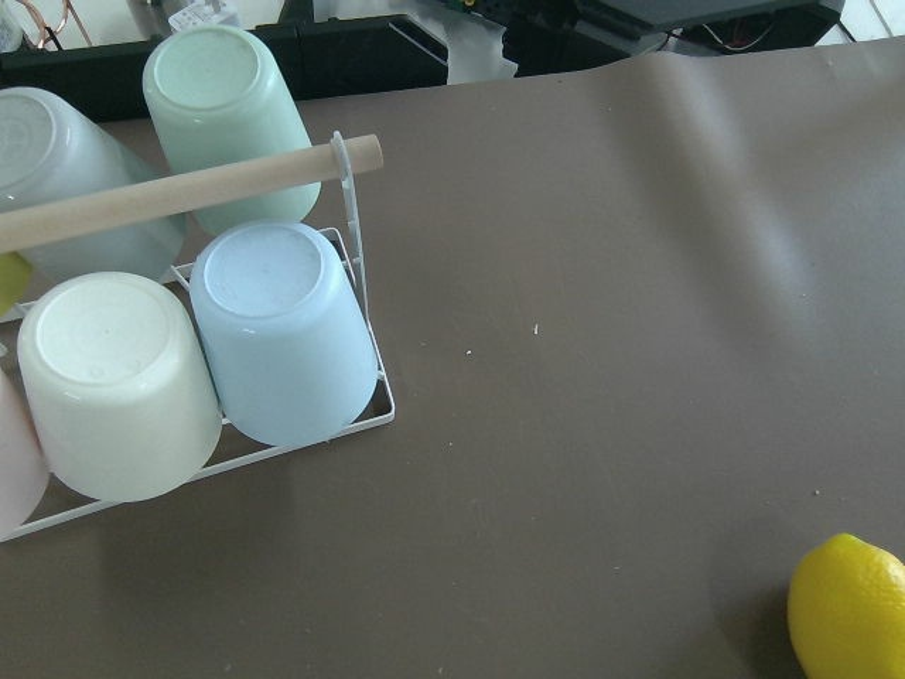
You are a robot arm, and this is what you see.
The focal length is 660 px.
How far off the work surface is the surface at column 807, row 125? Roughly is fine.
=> approximately 0 cm
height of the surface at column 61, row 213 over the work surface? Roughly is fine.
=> approximately 17 cm
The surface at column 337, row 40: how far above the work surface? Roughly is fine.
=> approximately 3 cm
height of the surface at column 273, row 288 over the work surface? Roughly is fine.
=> approximately 16 cm
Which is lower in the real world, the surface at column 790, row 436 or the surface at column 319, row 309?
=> the surface at column 790, row 436
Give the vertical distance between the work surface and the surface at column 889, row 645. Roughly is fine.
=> approximately 6 cm
